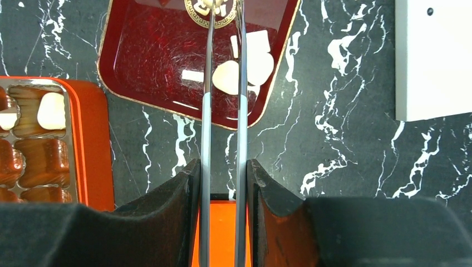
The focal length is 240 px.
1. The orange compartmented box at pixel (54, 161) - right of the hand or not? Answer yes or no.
No
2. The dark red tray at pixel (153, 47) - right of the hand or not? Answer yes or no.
No
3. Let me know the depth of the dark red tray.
24.4 centimetres
